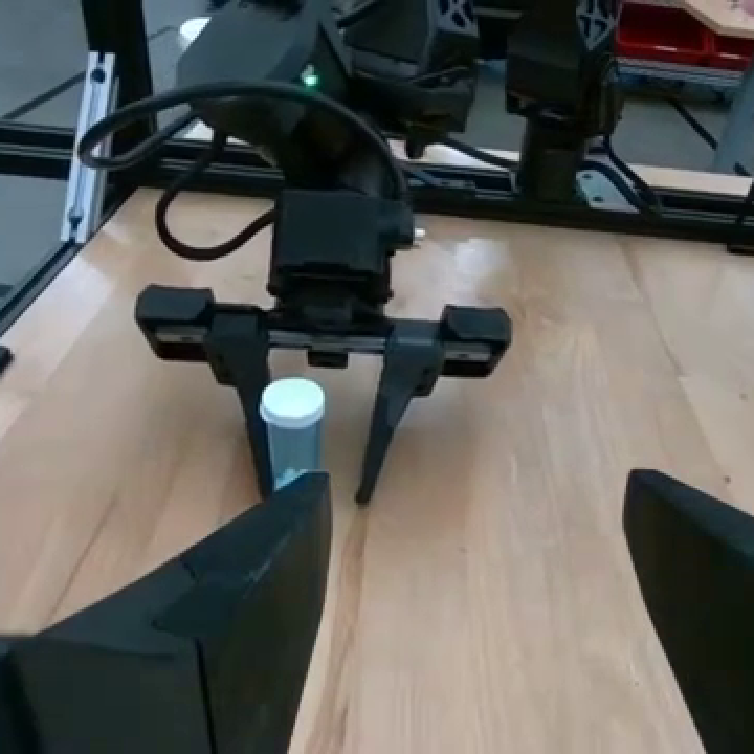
Query: gripper axis vs the white cap at <294, 396>: inside 4 centimeters?
Result: no
Query: Forward gap along the gripper's axis between gripper tips and the white cap at <294, 396>, in cm?
Result: 17.2
